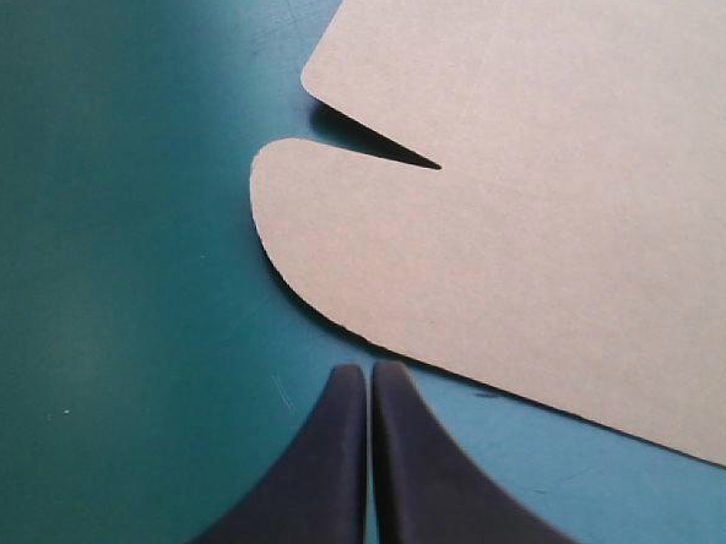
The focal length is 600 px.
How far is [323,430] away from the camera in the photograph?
0.091 metres

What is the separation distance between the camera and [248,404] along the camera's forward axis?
0.874ft

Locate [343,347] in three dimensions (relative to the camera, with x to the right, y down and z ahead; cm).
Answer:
(-0.9, 3.4, 27.8)

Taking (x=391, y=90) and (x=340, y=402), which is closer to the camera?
(x=340, y=402)

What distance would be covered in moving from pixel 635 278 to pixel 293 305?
0.163m

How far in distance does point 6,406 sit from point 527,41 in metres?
0.345

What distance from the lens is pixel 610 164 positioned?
325 mm

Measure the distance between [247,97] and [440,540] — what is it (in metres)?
0.335

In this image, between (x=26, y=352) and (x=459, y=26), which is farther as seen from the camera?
(x=459, y=26)

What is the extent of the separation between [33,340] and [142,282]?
0.178 feet

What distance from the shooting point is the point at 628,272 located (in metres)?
0.291

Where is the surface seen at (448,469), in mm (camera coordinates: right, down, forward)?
(11, 26, 80)

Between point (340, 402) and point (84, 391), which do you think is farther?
point (84, 391)

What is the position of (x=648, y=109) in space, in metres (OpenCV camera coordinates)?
(0.161, -0.092, 0.343)

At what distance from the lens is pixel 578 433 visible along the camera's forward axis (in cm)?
25.5

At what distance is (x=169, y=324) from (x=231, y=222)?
62 mm

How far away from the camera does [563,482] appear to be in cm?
24.6

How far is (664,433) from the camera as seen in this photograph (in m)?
0.253

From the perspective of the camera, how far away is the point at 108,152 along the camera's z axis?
13.56 inches

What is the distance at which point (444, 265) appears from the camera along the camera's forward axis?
0.974 feet

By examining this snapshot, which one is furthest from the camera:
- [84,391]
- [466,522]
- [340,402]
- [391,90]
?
[391,90]

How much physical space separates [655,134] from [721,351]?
0.419 ft

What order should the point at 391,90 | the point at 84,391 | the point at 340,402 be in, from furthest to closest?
the point at 391,90, the point at 84,391, the point at 340,402
